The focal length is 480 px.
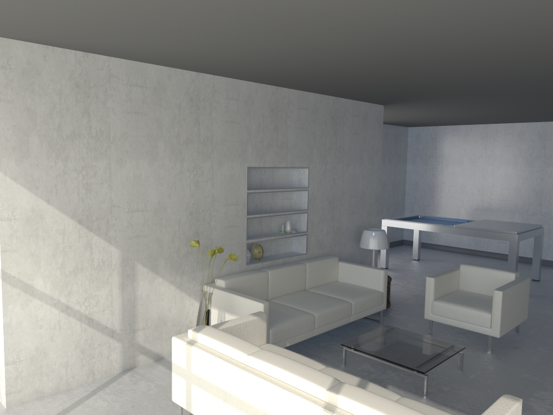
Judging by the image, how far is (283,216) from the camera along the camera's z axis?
546 cm

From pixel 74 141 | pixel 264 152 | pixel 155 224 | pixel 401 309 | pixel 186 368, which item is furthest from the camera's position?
pixel 401 309

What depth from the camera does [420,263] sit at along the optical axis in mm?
8407

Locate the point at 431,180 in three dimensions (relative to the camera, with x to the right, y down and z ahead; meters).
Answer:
(3.16, -0.56, 9.77)

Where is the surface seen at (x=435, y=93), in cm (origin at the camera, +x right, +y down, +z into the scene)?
(172, -123, 517)

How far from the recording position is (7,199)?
3208mm

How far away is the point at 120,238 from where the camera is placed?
3.82 metres

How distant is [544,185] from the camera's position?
8310 mm

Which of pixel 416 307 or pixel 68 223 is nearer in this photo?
pixel 68 223

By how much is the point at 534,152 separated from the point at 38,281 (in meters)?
8.11

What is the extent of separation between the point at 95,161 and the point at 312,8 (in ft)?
6.80

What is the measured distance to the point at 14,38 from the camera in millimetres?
3119

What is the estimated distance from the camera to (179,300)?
4.27 meters

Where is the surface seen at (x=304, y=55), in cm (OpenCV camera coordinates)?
(21, -110, 348)

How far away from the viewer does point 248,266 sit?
15.9 feet

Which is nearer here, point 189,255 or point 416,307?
point 189,255

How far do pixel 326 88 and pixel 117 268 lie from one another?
8.99ft

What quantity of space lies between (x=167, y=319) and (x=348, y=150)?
301 centimetres

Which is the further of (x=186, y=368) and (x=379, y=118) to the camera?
(x=379, y=118)

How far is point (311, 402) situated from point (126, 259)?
7.06 feet

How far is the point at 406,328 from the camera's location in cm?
508

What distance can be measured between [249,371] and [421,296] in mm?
4245

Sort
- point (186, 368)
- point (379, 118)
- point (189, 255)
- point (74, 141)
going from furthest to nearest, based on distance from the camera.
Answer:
point (379, 118), point (189, 255), point (74, 141), point (186, 368)
